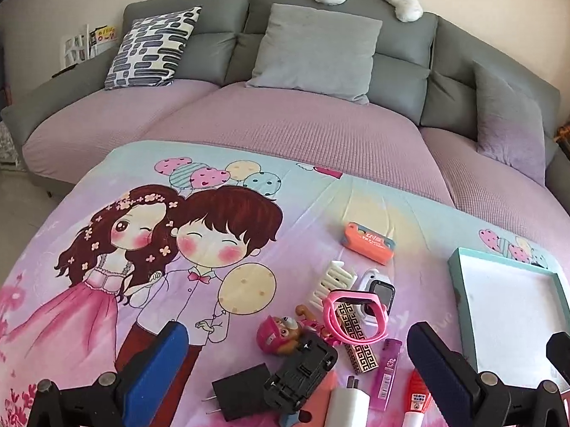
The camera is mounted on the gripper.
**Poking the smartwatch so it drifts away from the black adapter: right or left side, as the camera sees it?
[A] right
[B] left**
B

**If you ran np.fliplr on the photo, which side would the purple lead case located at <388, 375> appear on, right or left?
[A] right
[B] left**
B

